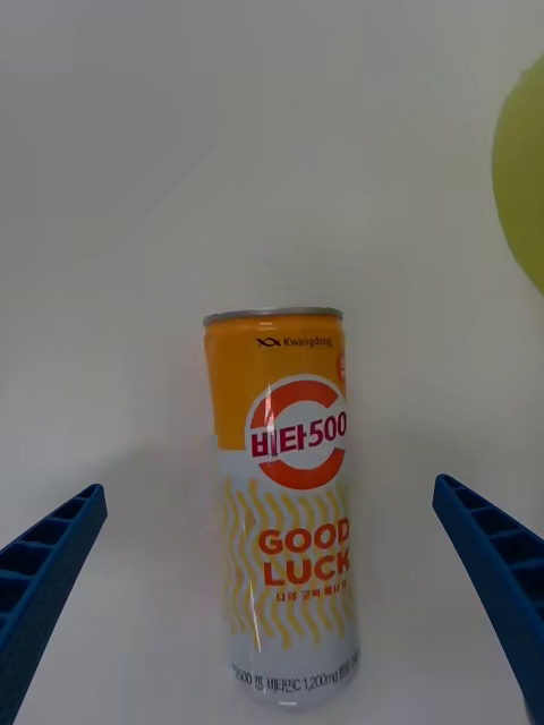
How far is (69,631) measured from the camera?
6.69 inches

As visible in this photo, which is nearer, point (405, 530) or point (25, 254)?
point (25, 254)

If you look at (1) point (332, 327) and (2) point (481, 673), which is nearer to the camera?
(1) point (332, 327)

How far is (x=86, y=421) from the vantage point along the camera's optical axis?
17.3 centimetres

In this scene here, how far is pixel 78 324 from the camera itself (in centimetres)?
17.2

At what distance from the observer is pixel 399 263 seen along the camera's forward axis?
0.21 meters

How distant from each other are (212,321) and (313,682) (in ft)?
0.40

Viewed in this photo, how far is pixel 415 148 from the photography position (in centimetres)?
21.3

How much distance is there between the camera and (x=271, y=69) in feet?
0.64

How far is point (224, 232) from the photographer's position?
18.8 centimetres

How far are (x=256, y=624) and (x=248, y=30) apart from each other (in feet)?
0.77

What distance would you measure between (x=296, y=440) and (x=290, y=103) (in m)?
0.15

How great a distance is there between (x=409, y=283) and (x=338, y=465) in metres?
0.11

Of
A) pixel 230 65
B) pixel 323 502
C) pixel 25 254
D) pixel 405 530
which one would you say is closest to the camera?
pixel 323 502

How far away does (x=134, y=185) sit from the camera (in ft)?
0.58

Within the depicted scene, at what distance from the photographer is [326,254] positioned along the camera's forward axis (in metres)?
0.20

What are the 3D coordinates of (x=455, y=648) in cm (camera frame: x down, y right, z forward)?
(14.0, 9.1, 21.6)

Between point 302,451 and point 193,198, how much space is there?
11.4 cm

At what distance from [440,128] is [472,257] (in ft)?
0.21

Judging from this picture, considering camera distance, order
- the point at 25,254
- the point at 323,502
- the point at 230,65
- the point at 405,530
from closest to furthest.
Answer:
the point at 323,502 → the point at 25,254 → the point at 230,65 → the point at 405,530

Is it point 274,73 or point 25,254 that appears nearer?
point 25,254

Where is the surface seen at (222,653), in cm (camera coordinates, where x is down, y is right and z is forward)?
(12.2, -2.0, 18.6)

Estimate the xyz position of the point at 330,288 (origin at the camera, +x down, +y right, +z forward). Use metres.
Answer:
(-0.034, 0.027, 0.201)
